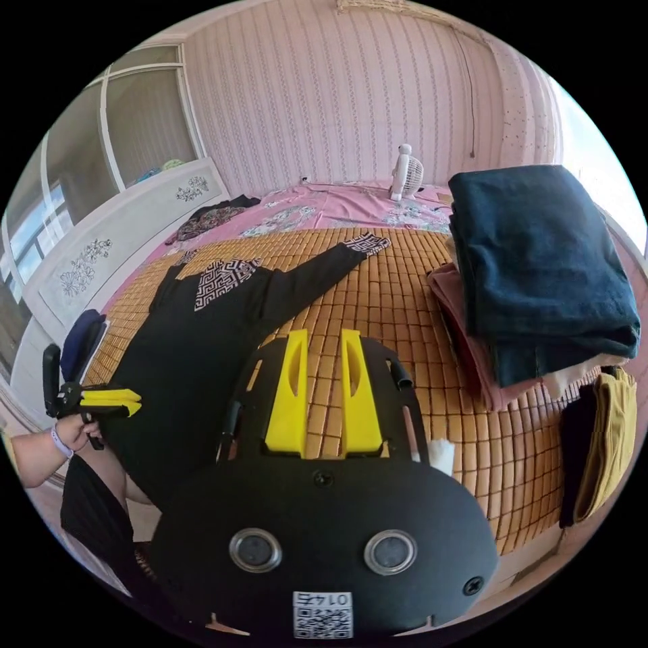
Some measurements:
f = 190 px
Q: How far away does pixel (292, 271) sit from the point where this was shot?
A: 44.8 cm.
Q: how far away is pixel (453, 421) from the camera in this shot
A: 20.5 cm.
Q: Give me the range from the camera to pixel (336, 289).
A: 40.2 cm.
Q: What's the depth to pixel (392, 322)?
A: 32.5 cm.
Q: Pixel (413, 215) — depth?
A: 64.1 cm.
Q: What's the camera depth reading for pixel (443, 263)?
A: 41.1 cm.
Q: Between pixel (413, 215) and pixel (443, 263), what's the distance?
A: 38.0 cm.
